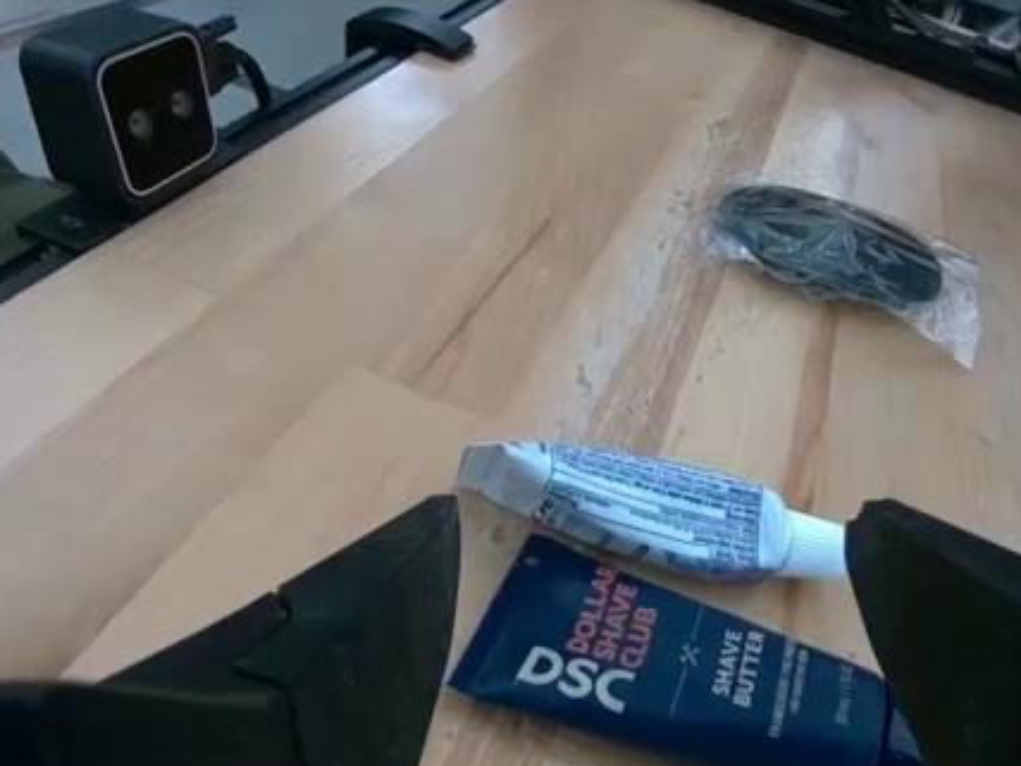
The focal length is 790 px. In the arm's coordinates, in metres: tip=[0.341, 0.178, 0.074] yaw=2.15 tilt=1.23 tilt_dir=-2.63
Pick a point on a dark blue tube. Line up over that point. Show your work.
Dark blue tube: at (602, 652)
Going straight down, the gripper lands at: (557, 759)
Gap right in the picture ~ 0.007 m
Gap up in the picture ~ 0.016 m
Picture right, in the arm's axes = (cos(yaw), sin(yaw)) = (cos(2.15), sin(2.15)) = (-0.547, 0.837)
Picture up, in the arm's axes = (-sin(yaw), cos(yaw)) = (-0.837, -0.547)
Move = gap right * picture right + gap up * picture up = 0.007 * (-0.547, 0.837) + 0.016 * (-0.837, -0.547) = (-0.017, -0.003) m
Target = tip + move = (0.341, 0.178) + (-0.017, -0.003) = (0.324, 0.175) m
Distance to move = sqrt((-0.017)**2 + (-0.003)**2) = 0.017 m
Already lined up (within 0.02 m)? 0.017 < 0.02, so yes
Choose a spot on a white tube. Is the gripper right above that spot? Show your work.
White tube: at (671, 511)
Going straight down, the gripper lands at: (557, 759)
Gap right in the picture ~ 0.022 m
Gap up in the picture ~ 0.048 m
Picture right, in the arm's axes = (cos(yaw), sin(yaw)) = (cos(2.15), sin(2.15)) = (-0.547, 0.837)
Picture up, in the arm's axes = (-sin(yaw), cos(yaw)) = (-0.837, -0.547)
Move = gap right * picture right + gap up * picture up = 0.022 * (-0.547, 0.837) + 0.048 * (-0.837, -0.547) = (-0.052, -0.008) m
Target = tip + move = (0.341, 0.178) + (-0.052, -0.008) = (0.289, 0.170) m
Distance to move = sqrt((-0.052)**2 + (-0.008)**2) = 0.053 m
Lined up (within 0.02 m)? 0.053 >= 0.02, so no
